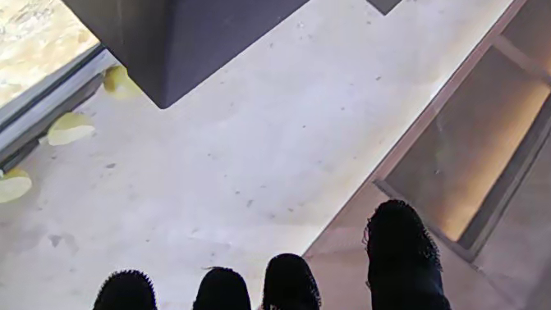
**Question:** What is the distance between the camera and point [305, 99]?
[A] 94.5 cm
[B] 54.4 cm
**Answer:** B

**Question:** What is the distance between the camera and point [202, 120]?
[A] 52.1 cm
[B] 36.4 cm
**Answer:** A

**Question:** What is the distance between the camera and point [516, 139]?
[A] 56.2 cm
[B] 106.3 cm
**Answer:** A

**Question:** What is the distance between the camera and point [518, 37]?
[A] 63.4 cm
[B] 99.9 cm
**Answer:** A

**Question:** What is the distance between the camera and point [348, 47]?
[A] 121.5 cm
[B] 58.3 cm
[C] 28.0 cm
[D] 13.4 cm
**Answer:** B

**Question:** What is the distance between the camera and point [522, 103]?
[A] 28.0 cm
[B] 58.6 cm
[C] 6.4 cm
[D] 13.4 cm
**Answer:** B

